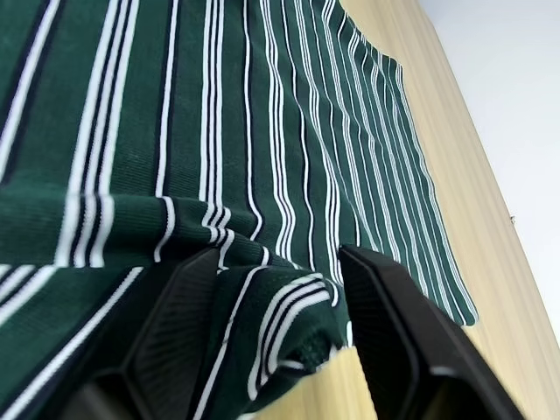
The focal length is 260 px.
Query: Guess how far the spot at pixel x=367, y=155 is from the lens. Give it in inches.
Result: The camera is 9.8 inches from the spot at pixel x=367, y=155.
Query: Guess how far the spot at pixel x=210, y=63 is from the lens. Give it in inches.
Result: The camera is 5.6 inches from the spot at pixel x=210, y=63.
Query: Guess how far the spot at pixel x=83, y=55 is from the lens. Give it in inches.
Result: The camera is 3.9 inches from the spot at pixel x=83, y=55.
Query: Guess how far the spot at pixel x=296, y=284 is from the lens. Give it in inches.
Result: The camera is 3.3 inches from the spot at pixel x=296, y=284.
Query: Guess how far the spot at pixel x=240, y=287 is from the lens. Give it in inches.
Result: The camera is 3.5 inches from the spot at pixel x=240, y=287.
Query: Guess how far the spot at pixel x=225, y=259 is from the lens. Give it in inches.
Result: The camera is 4.1 inches from the spot at pixel x=225, y=259.
